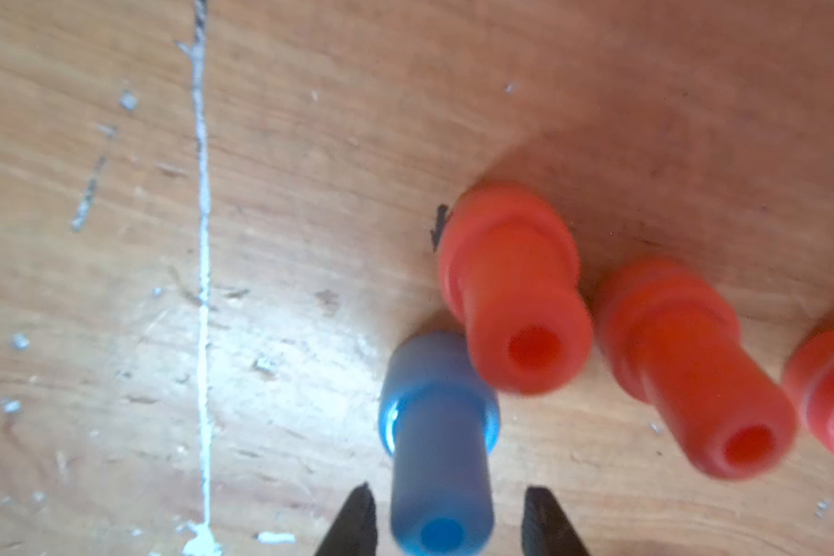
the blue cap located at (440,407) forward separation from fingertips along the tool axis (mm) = 6
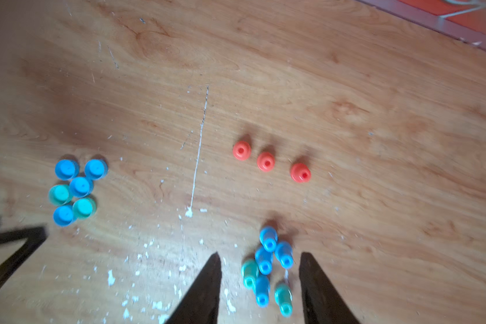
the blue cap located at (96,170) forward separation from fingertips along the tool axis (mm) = 170
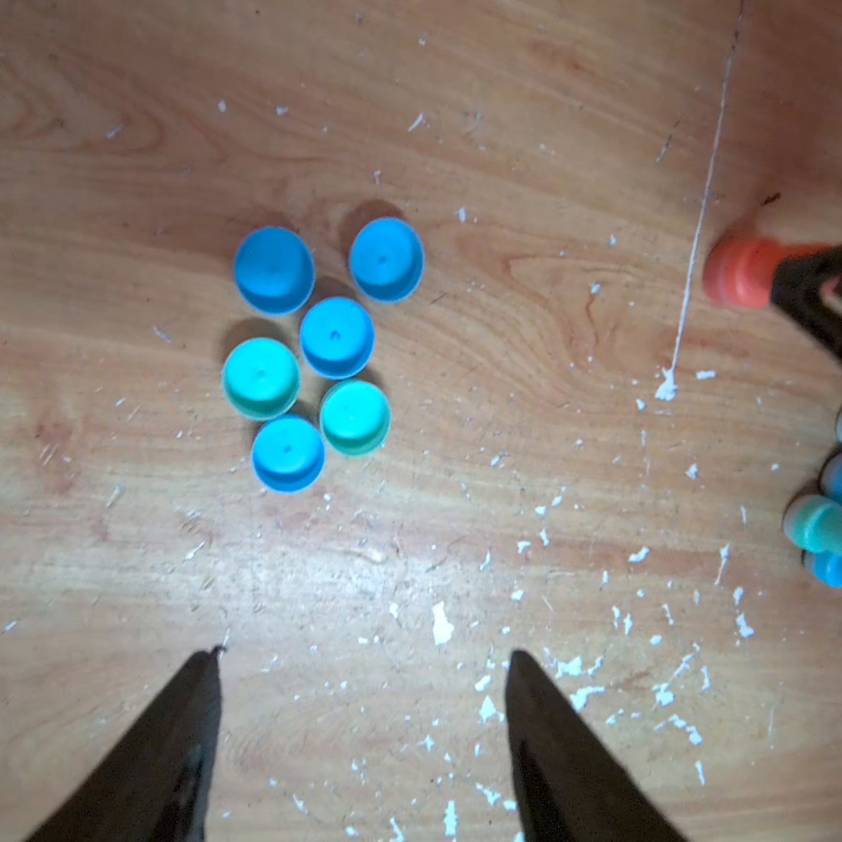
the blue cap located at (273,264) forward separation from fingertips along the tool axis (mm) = 98
